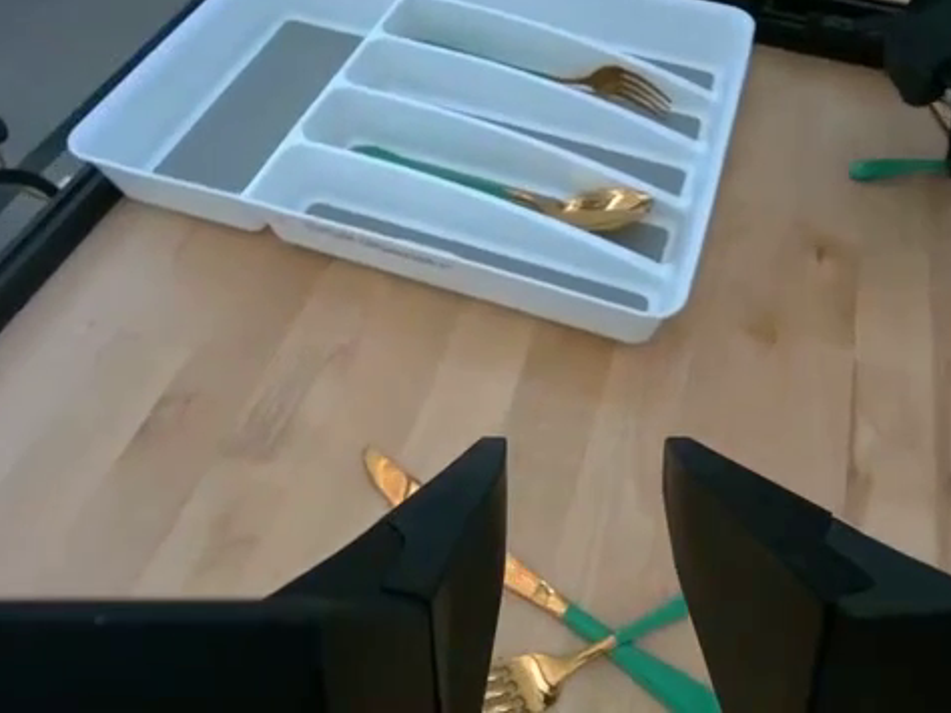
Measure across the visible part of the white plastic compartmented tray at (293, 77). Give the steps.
True size ≈ 39.0 cm
Edges: (166, 40), (717, 184)
Size in the image = sqrt((717 - 166)^2 + (184 - 40)^2) = 570 px
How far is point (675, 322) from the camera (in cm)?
40.1
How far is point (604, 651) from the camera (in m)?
0.301
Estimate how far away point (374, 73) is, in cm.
47.6
